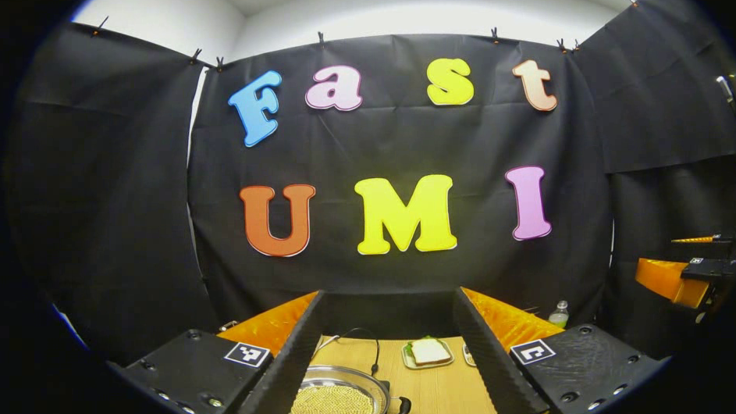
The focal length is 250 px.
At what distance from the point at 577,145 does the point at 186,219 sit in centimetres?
155.3

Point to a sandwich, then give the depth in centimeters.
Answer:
(428, 352), 59.7 centimeters

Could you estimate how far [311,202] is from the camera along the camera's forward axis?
0.836 metres

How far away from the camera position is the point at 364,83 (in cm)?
81.1

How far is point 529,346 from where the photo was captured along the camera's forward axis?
63mm

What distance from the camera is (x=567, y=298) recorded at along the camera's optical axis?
2.117 feet

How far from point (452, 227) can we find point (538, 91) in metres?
0.715

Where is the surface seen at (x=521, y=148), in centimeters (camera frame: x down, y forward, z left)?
(-23.1, 75.5, -55.3)

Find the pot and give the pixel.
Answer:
[338, 405]

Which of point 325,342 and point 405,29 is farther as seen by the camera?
point 405,29

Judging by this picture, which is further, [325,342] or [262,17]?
[262,17]

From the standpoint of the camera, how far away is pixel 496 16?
80.4 cm

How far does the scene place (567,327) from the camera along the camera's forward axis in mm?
624

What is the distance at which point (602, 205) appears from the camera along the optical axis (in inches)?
23.93

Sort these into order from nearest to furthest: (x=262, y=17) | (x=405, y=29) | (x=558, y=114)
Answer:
(x=558, y=114), (x=405, y=29), (x=262, y=17)

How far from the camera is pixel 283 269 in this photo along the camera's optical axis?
2.780 ft

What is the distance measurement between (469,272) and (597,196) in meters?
0.584

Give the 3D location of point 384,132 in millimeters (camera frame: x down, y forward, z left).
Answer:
(-287, 813, -53)

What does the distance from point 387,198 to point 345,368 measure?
2.078 feet
